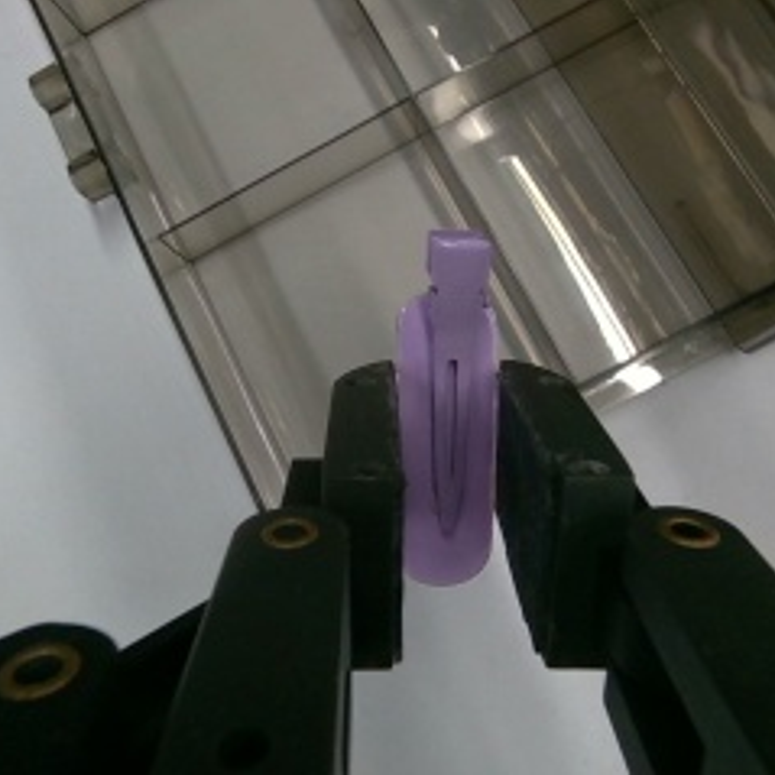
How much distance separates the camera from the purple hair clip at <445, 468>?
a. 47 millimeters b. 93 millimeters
b
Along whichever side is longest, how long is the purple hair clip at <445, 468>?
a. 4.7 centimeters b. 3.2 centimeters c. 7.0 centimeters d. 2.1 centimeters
a
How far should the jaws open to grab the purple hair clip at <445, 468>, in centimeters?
1.3 centimeters
